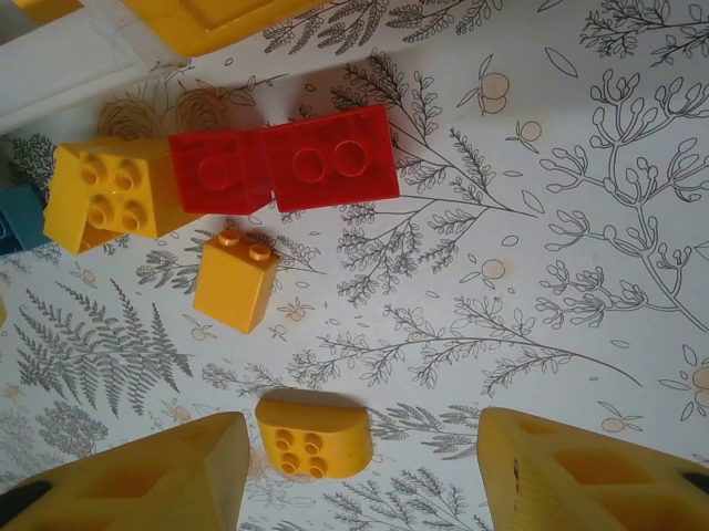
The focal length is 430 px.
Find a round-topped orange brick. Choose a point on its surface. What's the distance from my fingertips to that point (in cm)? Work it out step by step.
Where the fingertips would meet: at (363, 429), depth: about 9.3 cm
Round-topped orange brick: at (314, 437), depth: about 21.7 cm
Ahead = object depth - fingertip depth = 21.7 - 9.3 = 12.4 cm
Right of the fingertips: about -2.3 cm
Down from the fingertips: about 5.1 cm
Distance = sqrt(ahead^2 + right^2 + down^2) = sqrt(12.4^2 + (-2.3)^2 + 5.1^2) = 13.6 cm
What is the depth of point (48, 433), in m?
0.327
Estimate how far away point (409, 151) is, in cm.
16.7
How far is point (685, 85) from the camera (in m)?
0.135
